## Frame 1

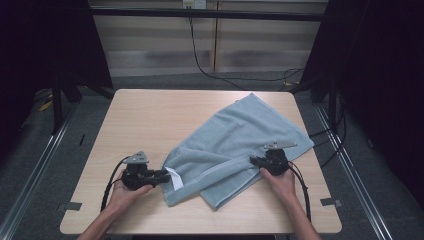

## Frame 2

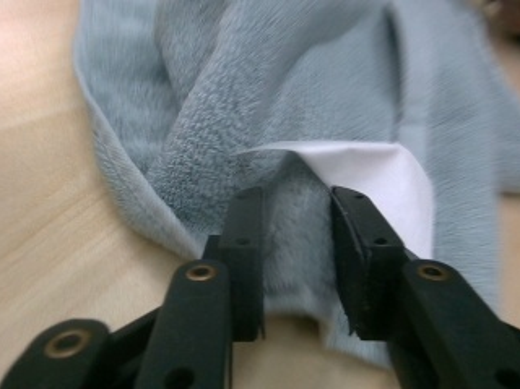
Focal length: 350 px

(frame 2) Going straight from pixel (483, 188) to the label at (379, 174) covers 7.5 centimeters.
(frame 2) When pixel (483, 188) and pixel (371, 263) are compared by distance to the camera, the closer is pixel (371, 263).
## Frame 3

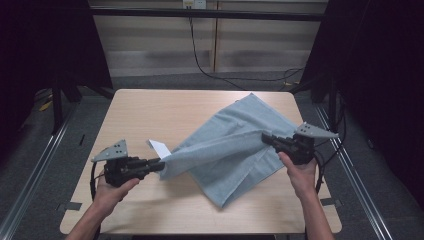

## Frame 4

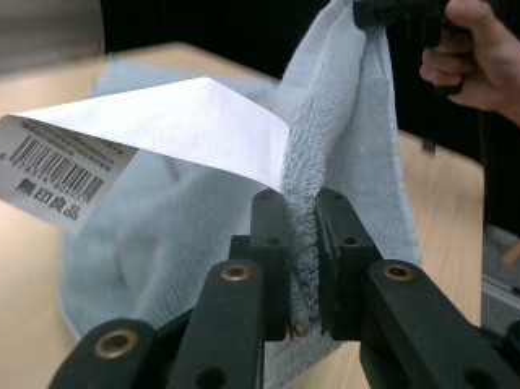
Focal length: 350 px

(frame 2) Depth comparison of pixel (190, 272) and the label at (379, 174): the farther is the label at (379, 174).
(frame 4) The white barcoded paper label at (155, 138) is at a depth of 13.3 centimeters.
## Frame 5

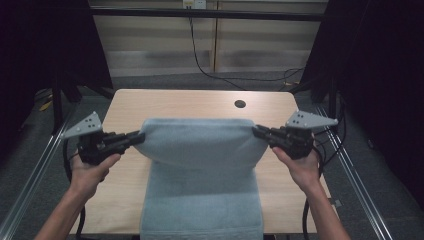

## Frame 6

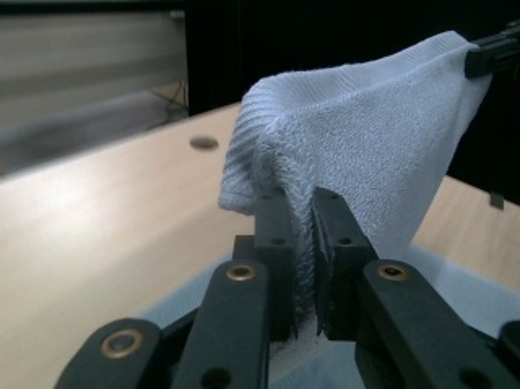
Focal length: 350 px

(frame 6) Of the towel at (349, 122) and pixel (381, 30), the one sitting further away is pixel (381, 30).
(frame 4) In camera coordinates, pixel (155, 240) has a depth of 27.0 centimeters.
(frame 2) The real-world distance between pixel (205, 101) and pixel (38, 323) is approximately 8.3 centimeters.
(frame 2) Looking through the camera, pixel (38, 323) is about 10.4 centimeters away.
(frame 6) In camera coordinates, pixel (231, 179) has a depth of 12.5 centimeters.
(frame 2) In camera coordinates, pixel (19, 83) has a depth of 15.0 centimeters.
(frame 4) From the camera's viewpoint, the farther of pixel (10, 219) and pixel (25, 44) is pixel (25, 44).
